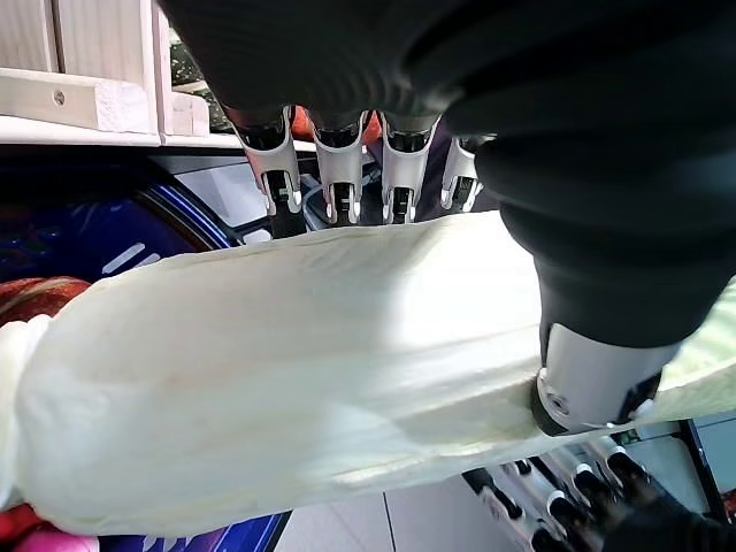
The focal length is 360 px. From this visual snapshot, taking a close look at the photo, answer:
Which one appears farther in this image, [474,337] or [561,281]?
[474,337]

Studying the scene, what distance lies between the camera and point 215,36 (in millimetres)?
64

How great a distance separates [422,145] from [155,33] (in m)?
0.182

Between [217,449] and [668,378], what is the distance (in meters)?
0.140

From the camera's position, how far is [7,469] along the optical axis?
0.106 meters

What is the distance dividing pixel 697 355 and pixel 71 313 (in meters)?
0.216

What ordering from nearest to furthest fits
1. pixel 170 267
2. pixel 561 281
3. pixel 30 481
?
1. pixel 561 281
2. pixel 30 481
3. pixel 170 267

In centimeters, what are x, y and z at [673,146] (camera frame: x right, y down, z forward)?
(3.4, -1.7, 4.0)

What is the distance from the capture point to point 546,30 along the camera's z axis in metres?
0.040

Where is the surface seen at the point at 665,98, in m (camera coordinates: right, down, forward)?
(0.031, -0.021, 0.038)

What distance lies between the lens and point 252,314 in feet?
0.412

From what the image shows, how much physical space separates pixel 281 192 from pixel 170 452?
0.317 ft

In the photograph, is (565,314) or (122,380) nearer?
(565,314)

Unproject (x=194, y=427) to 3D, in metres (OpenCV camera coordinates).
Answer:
(-0.056, 0.040, 0.112)

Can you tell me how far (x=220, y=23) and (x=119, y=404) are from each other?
0.115 m

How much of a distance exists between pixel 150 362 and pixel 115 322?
23 mm

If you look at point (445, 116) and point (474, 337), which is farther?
point (474, 337)

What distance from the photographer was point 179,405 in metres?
0.116

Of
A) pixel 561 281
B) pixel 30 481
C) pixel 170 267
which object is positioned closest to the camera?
pixel 561 281

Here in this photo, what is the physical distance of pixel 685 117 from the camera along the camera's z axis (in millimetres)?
39

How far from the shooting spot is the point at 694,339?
4.62 inches

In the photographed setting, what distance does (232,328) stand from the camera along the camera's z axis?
12.5cm

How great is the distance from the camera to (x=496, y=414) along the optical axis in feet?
0.371
